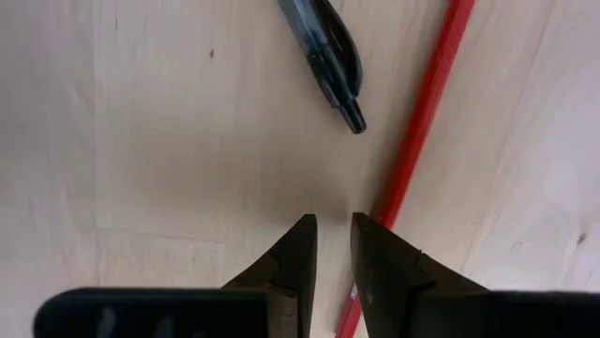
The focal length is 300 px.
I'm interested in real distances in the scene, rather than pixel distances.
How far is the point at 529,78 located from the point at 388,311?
8.9 centimetres

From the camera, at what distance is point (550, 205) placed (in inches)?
4.47

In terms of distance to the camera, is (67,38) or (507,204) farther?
(507,204)

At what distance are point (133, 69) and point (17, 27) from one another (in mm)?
34

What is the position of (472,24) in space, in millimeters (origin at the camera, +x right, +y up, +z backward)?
(53, 46, -94)

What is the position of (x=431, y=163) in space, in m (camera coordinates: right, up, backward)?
(0.045, 0.003, -0.107)

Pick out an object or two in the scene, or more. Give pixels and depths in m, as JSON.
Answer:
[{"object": "pencil", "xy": [427, 103], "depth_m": 0.099}, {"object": "black pen", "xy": [322, 47], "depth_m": 0.091}]

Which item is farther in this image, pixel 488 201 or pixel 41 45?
pixel 488 201

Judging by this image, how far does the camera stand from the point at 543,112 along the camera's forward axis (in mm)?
103

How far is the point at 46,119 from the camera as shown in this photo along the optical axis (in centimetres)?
9.7

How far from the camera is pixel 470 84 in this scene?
3.91 inches

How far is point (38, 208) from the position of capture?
0.10 metres

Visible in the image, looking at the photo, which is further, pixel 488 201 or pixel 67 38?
pixel 488 201

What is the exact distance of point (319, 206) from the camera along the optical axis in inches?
4.31

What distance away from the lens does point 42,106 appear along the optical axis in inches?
3.76

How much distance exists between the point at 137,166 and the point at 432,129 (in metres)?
0.10

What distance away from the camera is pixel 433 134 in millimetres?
104

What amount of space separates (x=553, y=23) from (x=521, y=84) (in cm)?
2.0
